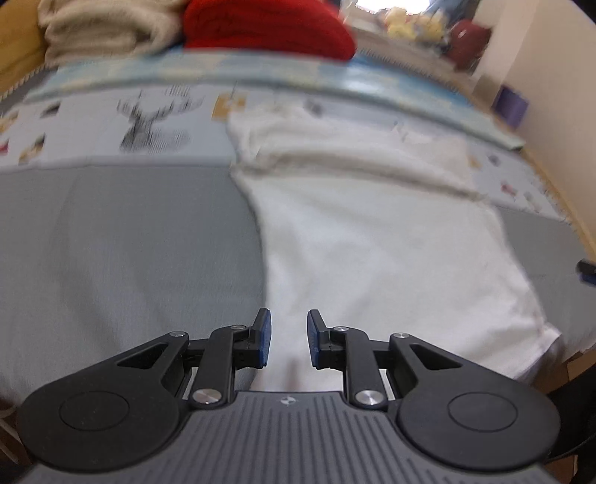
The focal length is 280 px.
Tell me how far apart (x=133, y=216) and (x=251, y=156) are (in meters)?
0.17

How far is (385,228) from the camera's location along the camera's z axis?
0.34 m

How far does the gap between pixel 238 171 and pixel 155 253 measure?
0.538ft

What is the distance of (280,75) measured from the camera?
613 mm

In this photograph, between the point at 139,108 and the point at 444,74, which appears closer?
the point at 139,108

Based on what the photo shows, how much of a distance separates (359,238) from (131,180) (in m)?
0.30

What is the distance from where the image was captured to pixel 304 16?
61.6cm

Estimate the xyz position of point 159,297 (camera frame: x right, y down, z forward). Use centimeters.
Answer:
(-12.2, 4.6, 23.6)

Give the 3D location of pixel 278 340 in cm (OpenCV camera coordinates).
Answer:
(-1.1, 8.0, 23.0)

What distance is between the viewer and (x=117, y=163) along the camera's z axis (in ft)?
1.09

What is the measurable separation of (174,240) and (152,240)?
0.03 metres

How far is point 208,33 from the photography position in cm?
64.1

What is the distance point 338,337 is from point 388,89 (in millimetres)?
905

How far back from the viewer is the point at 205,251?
278mm

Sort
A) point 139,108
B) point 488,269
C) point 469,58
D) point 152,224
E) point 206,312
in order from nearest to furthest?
point 206,312, point 152,224, point 488,269, point 139,108, point 469,58

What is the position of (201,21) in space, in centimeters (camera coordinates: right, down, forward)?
(-26.8, -68.3, 59.3)

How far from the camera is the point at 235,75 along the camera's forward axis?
1.875ft

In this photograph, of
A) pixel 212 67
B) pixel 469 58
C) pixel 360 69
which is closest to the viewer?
pixel 212 67

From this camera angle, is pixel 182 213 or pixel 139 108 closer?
pixel 182 213

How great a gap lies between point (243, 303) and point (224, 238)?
0.260ft

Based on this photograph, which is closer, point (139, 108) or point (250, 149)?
point (250, 149)

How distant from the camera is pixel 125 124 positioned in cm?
39.1

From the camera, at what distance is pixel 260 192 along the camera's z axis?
340 millimetres
